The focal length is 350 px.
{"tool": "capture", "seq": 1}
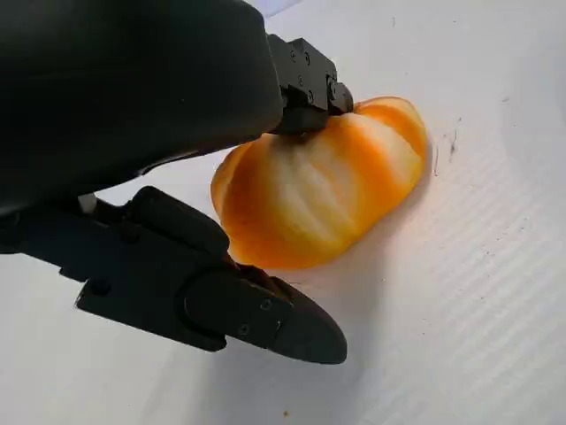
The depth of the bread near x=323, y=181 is 14.0 cm.
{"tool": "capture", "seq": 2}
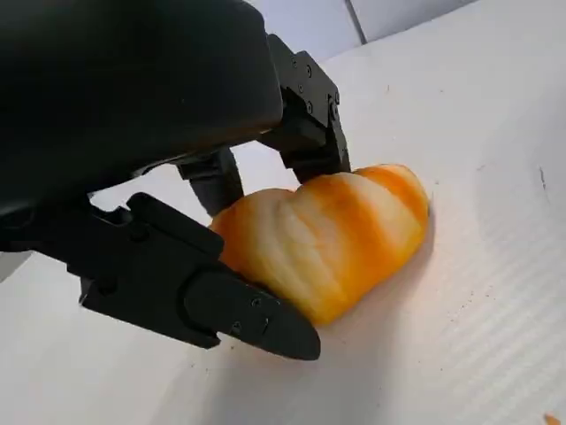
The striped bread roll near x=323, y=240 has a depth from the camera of 12.5 cm.
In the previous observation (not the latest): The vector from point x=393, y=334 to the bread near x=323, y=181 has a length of 6.3 cm.
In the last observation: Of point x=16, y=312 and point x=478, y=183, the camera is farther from point x=16, y=312.
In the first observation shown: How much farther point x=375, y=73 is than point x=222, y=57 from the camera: 18.0 cm.
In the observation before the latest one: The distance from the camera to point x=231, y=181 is 15.2 cm.
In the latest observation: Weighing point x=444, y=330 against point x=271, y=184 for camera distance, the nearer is point x=444, y=330.
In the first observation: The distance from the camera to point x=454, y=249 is 13.5 cm.
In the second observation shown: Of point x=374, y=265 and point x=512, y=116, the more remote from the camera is point x=512, y=116.
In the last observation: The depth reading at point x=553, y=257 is 11.9 cm.
